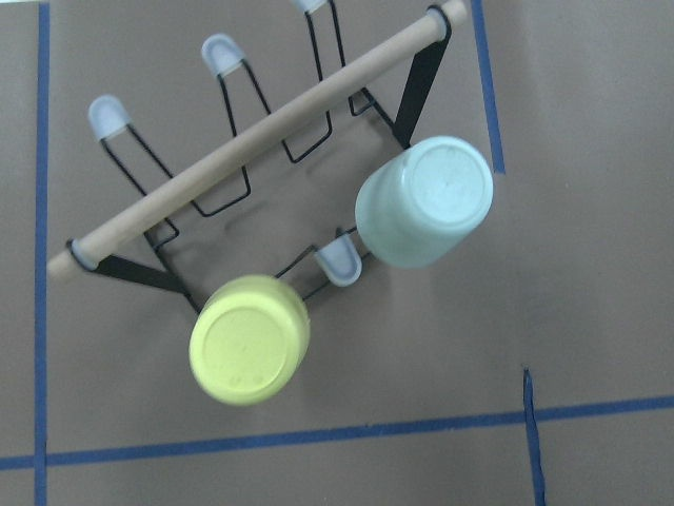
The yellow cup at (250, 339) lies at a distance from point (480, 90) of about 330 mm.
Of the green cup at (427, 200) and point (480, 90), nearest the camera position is the green cup at (427, 200).
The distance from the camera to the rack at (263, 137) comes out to 259 mm.
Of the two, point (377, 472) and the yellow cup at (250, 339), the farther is point (377, 472).
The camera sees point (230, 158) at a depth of 255 mm.
